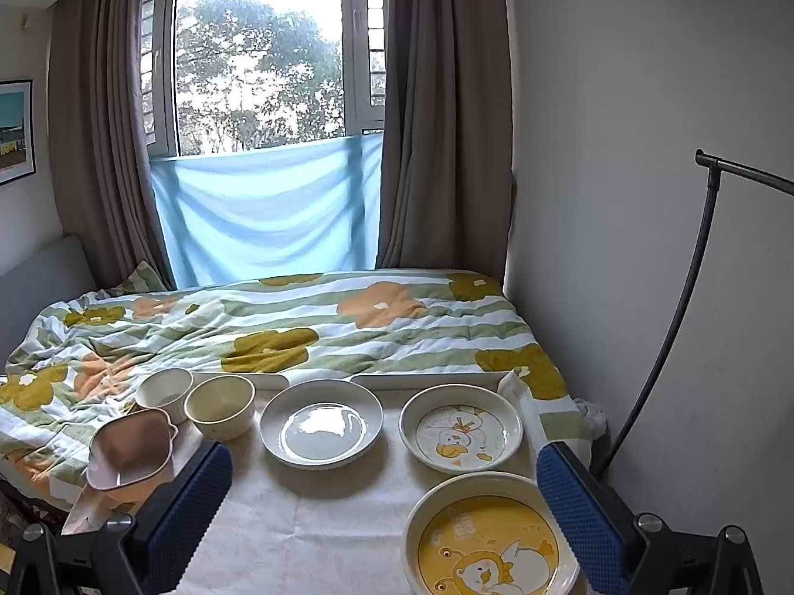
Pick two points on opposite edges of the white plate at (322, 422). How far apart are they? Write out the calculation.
True size ≈ 17.8 cm
Edges: (260, 426), (382, 421)
Size in pixels = √((382 − 260)² + (426 − 421)²) = 122 px
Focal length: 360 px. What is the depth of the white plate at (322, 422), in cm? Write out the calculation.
Distance = focal length × true size ÷ size in pixels = 360 × 17.8 ÷ 122 = 52.5 cm
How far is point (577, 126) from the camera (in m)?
0.799
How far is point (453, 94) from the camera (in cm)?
116.5
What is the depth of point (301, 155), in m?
1.444
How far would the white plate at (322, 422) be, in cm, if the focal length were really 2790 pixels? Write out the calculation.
Distance = focal length × true size ÷ size in pixels = 2790 × 17.8 ÷ 122 = 407.1 cm
